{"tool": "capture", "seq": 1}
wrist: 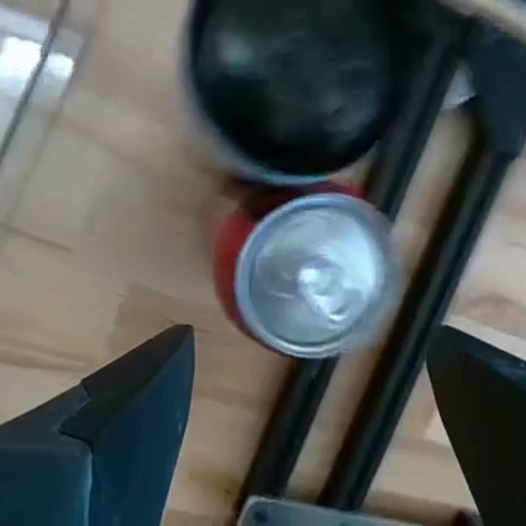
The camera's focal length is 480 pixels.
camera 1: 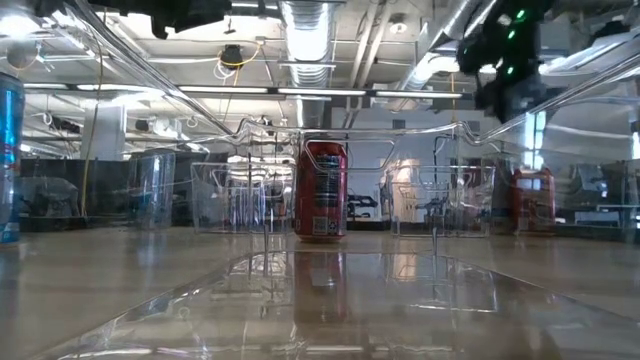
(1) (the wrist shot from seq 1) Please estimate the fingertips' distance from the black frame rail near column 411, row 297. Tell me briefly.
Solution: About 7.7 inches straight-line.
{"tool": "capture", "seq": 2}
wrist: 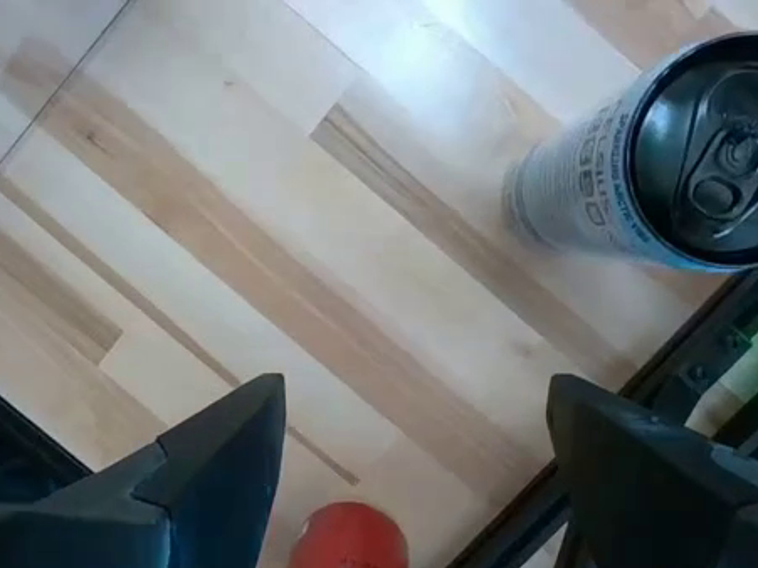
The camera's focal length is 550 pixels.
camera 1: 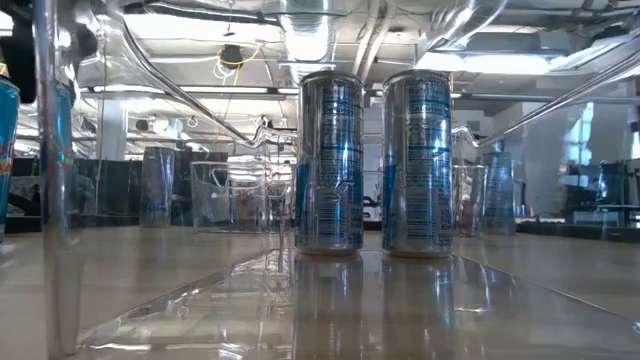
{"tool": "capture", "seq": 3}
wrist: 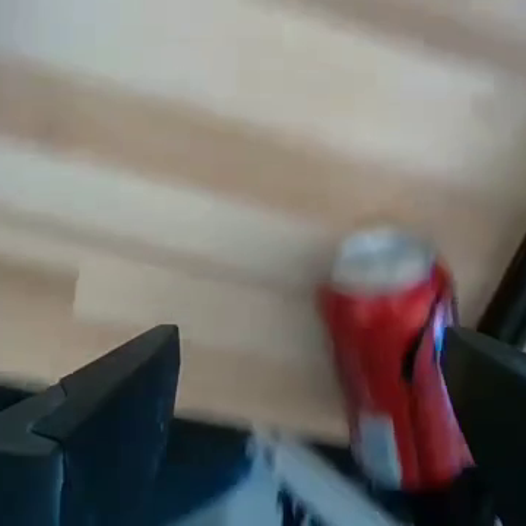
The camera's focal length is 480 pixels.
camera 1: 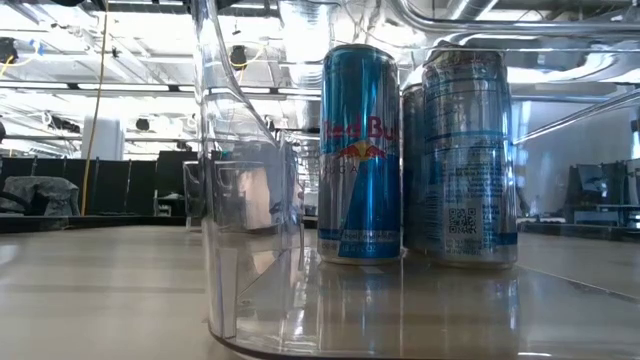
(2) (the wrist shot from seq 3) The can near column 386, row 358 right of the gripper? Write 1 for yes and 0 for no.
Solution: 1
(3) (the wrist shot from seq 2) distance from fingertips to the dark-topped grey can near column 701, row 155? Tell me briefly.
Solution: Looks like 3.5 inches.
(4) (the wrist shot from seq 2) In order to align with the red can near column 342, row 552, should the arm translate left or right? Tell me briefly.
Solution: The red can near column 342, row 552? left.
